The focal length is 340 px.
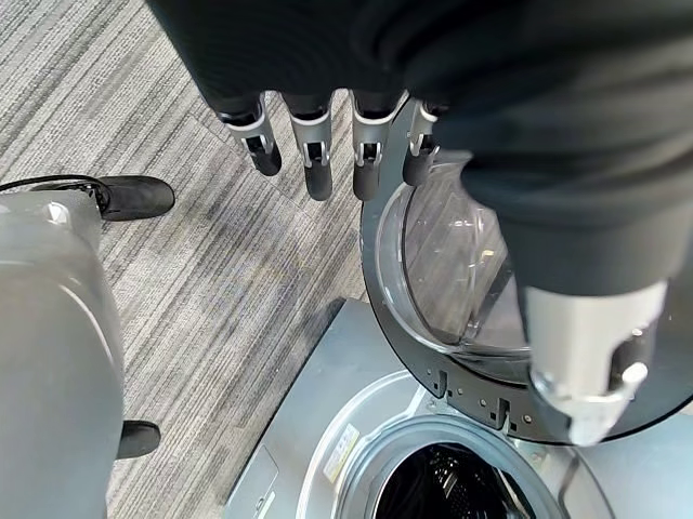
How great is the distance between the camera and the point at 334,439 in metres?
0.558

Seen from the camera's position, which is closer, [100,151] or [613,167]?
[613,167]

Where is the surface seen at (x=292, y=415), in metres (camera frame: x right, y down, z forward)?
(-0.117, 0.260, 0.646)

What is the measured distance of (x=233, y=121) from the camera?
0.118 metres

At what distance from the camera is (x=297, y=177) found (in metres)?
0.686

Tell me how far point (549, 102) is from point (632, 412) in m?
0.364

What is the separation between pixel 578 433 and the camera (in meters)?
0.096

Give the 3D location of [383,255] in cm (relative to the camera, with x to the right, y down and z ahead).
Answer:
(4.2, -3.4, 47.5)

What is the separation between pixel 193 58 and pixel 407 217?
39.1 centimetres

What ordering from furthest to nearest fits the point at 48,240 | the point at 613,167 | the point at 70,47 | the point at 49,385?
the point at 70,47 → the point at 48,240 → the point at 49,385 → the point at 613,167

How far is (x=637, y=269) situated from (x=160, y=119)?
0.659 m

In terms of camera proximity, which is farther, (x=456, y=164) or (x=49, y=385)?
(x=456, y=164)

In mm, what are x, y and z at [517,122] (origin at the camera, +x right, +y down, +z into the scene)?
(27, -26, 56)

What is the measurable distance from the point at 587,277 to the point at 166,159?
25.27 inches

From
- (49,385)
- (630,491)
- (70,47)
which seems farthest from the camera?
(70,47)

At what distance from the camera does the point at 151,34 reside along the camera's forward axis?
52.0cm

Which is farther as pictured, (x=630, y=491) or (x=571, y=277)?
(x=630, y=491)

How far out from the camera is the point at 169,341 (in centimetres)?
61.9

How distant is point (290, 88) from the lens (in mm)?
80

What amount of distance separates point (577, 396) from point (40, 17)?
72.9 cm

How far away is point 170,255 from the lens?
0.593 meters

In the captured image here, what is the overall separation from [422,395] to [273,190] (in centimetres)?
46.3

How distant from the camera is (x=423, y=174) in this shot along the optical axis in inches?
6.48
